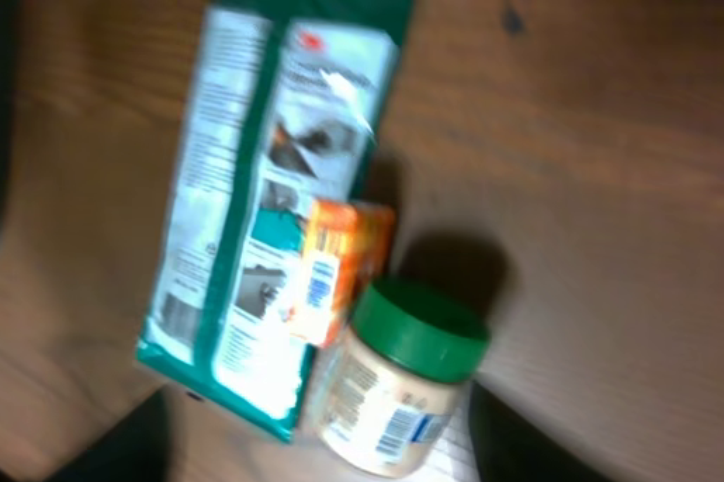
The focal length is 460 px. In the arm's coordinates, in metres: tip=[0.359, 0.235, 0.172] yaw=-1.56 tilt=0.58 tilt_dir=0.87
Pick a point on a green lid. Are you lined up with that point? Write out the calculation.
Green lid: pixel (416, 328)
Where the gripper would land: (431, 311)
Error right in the picture ~ -0.004 m
Error up in the picture ~ -0.006 m
Picture right, in the arm's axes = (cos(yaw), sin(yaw)) = (cos(-1.56), sin(-1.56)) = (0.011, -1.000)
Picture up, in the arm's axes = (-sin(yaw), cos(yaw)) = (1.000, 0.011)
Move = error right * picture right + error up * picture up = -0.004 * (0.011, -1.000) + (-0.006) * (1.000, 0.011) = (-0.006, 0.004) m
New position = tip + move = (0.359, 0.235) + (-0.006, 0.004) = (0.353, 0.239) m
Length of the move = sqrt((-0.006)**2 + 0.004**2) = 0.007 m
Lined up (within 0.02 m)? 0.007 < 0.02, so yes
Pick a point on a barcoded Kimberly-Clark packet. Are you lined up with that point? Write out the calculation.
Barcoded Kimberly-Clark packet: pixel (298, 56)
Where the gripper would land: (431, 311)
Error right in the picture ~ -0.087 m
Error up in the picture ~ 0.137 m
Picture right, in the arm's axes = (cos(yaw), sin(yaw)) = (cos(-1.56), sin(-1.56)) = (0.011, -1.000)
Picture up, in the arm's axes = (-sin(yaw), cos(yaw)) = (1.000, 0.011)
Move = error right * picture right + error up * picture up = -0.087 * (0.011, -1.000) + 0.137 * (1.000, 0.011) = (0.136, 0.089) m
New position = tip + move = (0.359, 0.235) + (0.136, 0.089) = (0.495, 0.324) m
Length of the move = sqrt(0.136**2 + 0.089**2) = 0.163 m
Lined up (within 0.02 m)? 0.163 >= 0.02, so no
